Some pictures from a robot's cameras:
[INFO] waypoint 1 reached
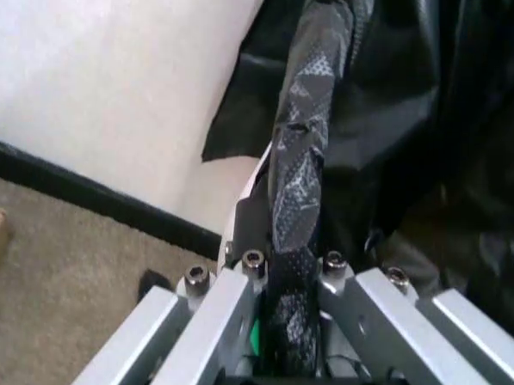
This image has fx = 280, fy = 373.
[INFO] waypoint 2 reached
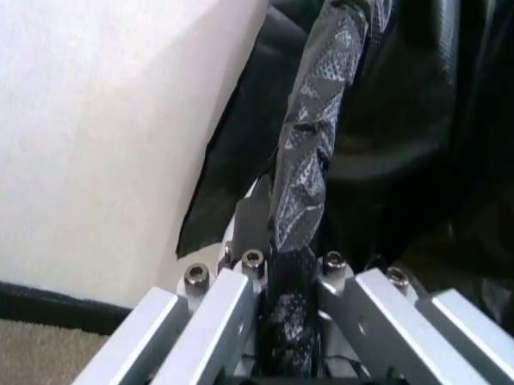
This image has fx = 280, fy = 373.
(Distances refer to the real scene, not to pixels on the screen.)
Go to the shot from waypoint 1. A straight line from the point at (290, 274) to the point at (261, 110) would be 23.9 centimetres long.
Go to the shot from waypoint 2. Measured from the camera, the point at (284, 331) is 8.9 centimetres away.
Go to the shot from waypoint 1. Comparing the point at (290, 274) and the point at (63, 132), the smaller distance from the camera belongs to the point at (290, 274).
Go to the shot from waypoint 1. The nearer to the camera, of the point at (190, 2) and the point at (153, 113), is the point at (190, 2).
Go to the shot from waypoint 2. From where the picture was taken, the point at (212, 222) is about 33.7 centimetres away.
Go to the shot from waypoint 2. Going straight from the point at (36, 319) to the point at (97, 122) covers 26.1 centimetres.
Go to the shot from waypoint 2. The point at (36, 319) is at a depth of 39.8 centimetres.
